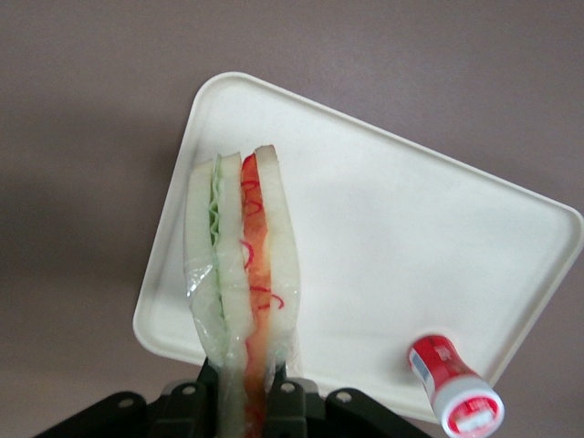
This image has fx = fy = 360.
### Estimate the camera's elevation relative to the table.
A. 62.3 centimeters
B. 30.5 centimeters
B. 30.5 centimeters

